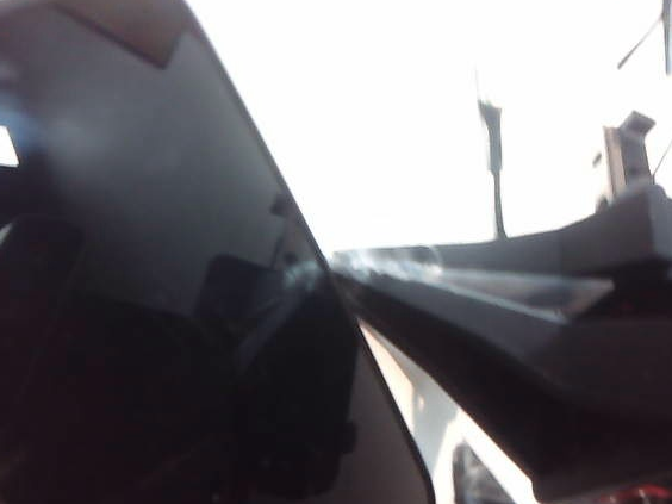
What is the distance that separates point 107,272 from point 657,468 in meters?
0.113

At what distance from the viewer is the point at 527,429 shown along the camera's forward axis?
0.131m

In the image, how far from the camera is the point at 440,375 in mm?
132

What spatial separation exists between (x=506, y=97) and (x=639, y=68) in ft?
0.737

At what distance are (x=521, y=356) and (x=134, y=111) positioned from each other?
91mm

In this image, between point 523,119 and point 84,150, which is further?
point 523,119

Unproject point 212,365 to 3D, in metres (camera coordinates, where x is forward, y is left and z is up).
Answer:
(0.113, 0.025, -0.023)

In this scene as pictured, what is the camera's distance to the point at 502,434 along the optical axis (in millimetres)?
133

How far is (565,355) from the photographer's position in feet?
0.369

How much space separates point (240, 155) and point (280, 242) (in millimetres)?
22

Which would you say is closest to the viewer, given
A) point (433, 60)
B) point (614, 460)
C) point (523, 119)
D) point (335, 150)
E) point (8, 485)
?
point (8, 485)

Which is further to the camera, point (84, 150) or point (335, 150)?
point (335, 150)

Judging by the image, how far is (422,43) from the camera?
6.65 inches

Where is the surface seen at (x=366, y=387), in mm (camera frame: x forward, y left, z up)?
(150, -8, -38)

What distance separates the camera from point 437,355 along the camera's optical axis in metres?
0.131

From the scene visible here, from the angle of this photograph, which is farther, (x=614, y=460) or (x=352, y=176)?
(x=352, y=176)

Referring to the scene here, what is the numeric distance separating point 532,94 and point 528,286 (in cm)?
14.0

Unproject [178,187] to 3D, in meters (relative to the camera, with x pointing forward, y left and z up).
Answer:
(0.106, 0.030, 0.012)

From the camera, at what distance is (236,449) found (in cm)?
11.8

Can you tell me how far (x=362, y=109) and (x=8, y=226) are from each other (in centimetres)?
9.2

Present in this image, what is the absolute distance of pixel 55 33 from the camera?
0.089 m

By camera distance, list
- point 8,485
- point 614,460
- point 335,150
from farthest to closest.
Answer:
point 335,150 → point 614,460 → point 8,485

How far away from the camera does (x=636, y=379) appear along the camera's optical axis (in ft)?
0.350
